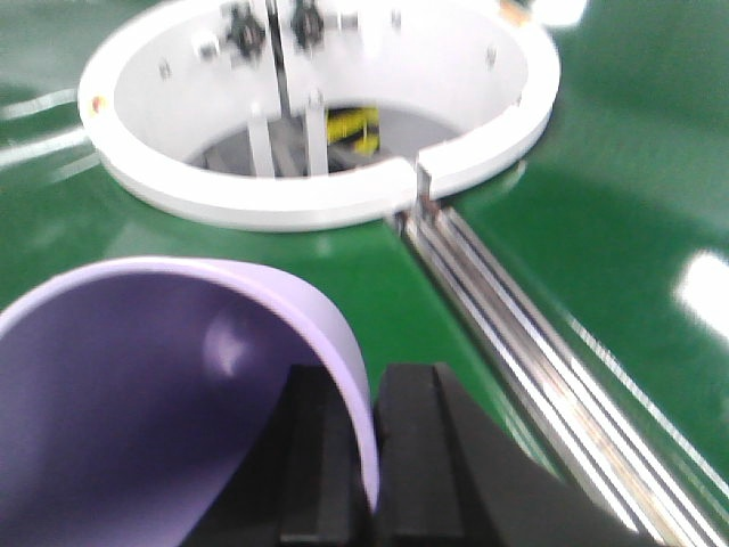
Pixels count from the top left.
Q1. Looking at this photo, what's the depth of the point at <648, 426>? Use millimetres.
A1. 457 millimetres

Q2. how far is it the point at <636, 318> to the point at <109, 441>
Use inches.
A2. 19.9 inches

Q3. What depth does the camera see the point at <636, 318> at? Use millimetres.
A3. 530 millimetres

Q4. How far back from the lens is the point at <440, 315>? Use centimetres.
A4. 53.5 centimetres

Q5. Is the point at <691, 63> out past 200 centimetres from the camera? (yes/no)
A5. no

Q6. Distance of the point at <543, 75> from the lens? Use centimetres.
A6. 75.0 centimetres

